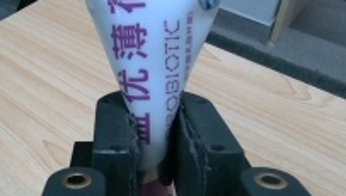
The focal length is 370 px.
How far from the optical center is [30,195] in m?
0.231

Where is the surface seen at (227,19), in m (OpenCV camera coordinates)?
(0.202, -0.299, 1.457)

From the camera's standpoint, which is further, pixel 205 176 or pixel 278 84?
pixel 278 84

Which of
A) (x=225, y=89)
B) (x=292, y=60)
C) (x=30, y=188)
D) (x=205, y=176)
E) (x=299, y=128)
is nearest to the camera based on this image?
(x=205, y=176)

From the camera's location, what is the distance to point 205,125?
88 mm

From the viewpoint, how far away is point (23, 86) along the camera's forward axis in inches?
12.05

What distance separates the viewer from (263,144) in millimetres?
283

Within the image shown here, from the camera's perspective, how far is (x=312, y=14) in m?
1.577

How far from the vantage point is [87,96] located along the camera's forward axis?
30.4 centimetres

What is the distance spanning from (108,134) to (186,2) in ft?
0.106

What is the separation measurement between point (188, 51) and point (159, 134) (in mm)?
22

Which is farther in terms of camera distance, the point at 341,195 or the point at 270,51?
the point at 270,51

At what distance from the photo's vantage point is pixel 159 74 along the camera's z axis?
3.31 inches

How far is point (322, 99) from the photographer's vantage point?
0.325 m

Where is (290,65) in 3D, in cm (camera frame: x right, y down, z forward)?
(39.3, -11.0, 133.1)

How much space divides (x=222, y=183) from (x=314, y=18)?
5.281 ft

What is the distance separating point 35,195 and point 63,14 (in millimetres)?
225

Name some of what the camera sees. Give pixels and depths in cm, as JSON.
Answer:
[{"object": "white tube", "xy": [150, 6], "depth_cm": 7.5}]
